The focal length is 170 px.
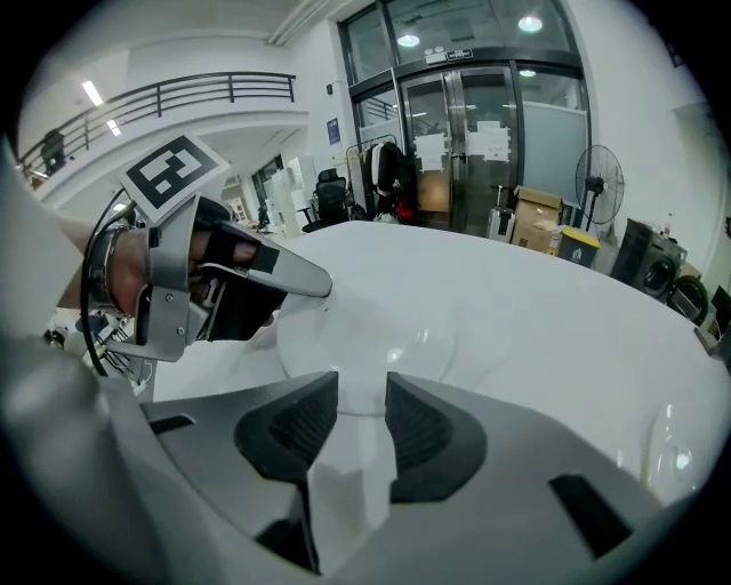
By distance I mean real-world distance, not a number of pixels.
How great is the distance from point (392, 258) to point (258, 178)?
257.13 inches

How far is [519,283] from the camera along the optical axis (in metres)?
0.198

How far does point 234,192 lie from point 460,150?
20.608ft

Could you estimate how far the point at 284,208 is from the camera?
12.445 ft

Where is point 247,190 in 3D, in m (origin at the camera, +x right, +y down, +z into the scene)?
(-3.941, -3.315, 4.636)

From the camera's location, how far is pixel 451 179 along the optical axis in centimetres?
213.3

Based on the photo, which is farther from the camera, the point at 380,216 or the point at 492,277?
the point at 380,216

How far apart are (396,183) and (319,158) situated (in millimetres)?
1999

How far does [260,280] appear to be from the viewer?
0.123m

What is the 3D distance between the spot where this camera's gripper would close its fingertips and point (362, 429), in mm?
50

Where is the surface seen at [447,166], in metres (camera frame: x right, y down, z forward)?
(1.194, -1.795, 2.061)

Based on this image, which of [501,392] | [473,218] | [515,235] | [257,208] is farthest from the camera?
[257,208]

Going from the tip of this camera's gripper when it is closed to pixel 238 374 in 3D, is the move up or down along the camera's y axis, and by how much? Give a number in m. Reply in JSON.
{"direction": "down", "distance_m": 0.041}

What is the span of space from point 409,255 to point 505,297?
0.578ft

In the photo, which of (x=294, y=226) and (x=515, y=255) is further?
(x=294, y=226)

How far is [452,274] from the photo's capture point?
241 mm

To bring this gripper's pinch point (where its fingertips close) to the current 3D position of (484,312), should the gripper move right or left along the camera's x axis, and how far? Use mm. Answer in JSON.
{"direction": "right", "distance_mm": 143}

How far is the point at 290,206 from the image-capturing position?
3.630 m

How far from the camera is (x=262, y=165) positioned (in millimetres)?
4181

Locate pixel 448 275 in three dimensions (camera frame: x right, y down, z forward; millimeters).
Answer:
(123, -20, 240)

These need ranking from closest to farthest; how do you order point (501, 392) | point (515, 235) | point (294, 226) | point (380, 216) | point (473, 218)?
point (501, 392) < point (515, 235) < point (473, 218) < point (380, 216) < point (294, 226)

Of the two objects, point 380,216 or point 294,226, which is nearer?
point 380,216

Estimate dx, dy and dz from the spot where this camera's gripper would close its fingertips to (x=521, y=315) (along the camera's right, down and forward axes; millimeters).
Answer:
(185, -23, 49)

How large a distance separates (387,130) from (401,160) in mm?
786

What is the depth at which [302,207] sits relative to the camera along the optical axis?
3.396 metres

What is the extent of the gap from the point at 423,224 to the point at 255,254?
311.7 cm

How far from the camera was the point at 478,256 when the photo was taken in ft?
0.901
